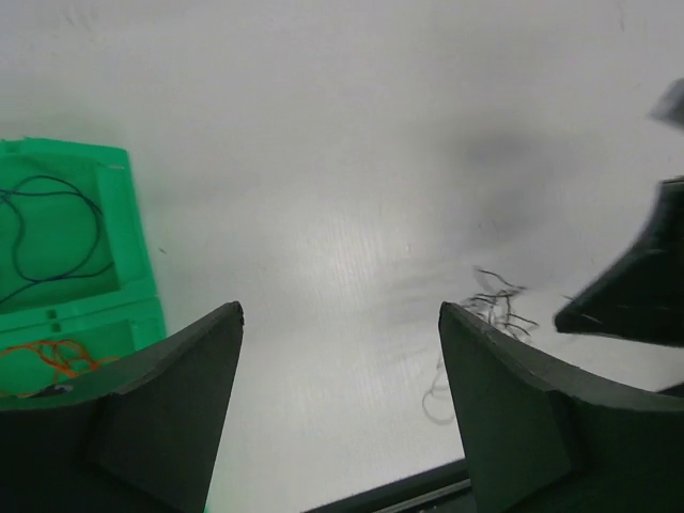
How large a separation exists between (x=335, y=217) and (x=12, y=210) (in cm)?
26.7

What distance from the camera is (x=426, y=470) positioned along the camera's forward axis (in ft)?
1.39

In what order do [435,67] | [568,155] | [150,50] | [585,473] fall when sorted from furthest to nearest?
1. [568,155]
2. [435,67]
3. [150,50]
4. [585,473]

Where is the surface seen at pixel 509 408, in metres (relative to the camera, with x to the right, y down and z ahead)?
(0.035, 0.031, 0.089)

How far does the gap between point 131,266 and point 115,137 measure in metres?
0.12

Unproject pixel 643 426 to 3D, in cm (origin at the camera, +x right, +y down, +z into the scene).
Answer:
(3.5, 1.9, 4.9)

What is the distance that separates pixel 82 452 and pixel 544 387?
0.250 feet

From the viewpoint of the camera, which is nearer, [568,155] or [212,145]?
[212,145]

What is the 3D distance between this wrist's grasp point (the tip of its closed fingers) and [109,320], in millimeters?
225

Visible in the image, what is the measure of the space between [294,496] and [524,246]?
33.9cm

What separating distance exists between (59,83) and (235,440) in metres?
0.34

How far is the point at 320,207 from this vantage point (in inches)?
15.45

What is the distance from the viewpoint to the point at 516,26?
43.0 centimetres

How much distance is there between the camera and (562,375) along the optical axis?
3.21 inches

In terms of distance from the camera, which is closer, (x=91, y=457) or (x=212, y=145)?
(x=91, y=457)

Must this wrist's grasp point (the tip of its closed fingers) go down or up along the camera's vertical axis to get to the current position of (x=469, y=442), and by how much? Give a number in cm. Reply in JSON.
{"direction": "down", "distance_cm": 3.4}

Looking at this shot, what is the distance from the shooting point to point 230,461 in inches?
15.02

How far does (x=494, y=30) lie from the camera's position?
425mm

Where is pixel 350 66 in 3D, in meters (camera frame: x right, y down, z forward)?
(0.005, -0.186, 0.395)

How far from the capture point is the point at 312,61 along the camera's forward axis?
0.39 meters

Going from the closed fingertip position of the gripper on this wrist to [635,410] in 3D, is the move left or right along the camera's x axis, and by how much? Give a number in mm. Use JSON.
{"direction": "right", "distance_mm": 37}

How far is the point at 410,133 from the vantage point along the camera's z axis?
0.41m

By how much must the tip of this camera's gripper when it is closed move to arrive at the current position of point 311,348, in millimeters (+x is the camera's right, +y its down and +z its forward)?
(-30, 63, 245)

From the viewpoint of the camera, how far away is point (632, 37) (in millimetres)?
460

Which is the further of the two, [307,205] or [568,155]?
[568,155]

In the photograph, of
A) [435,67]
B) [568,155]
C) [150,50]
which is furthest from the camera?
[568,155]
